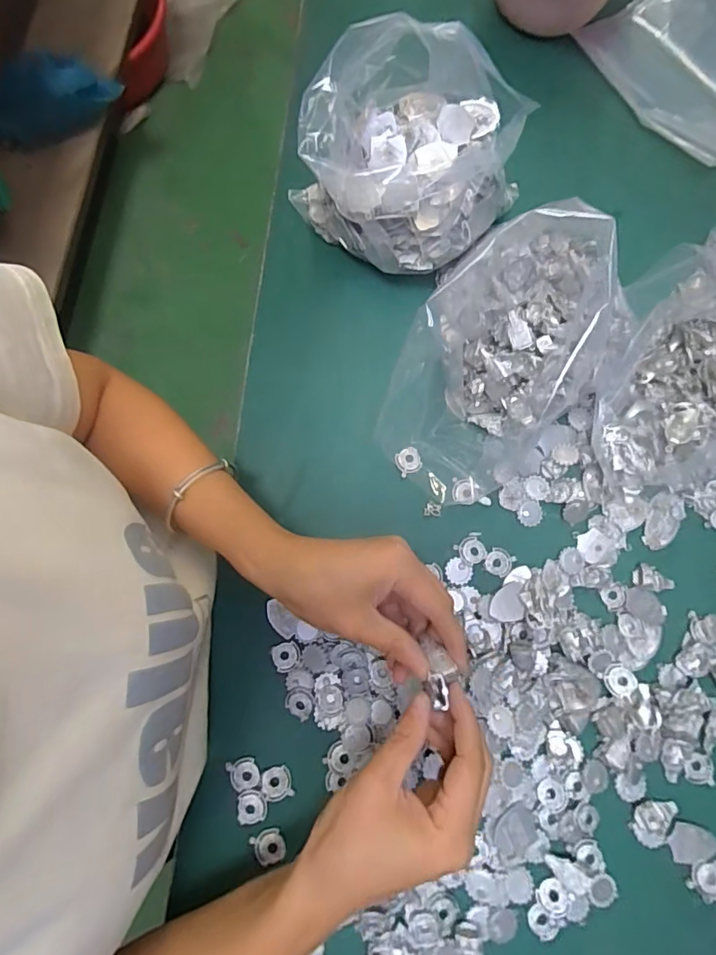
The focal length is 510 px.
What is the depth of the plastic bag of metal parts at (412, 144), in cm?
40.2
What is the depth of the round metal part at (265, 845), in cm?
36.1
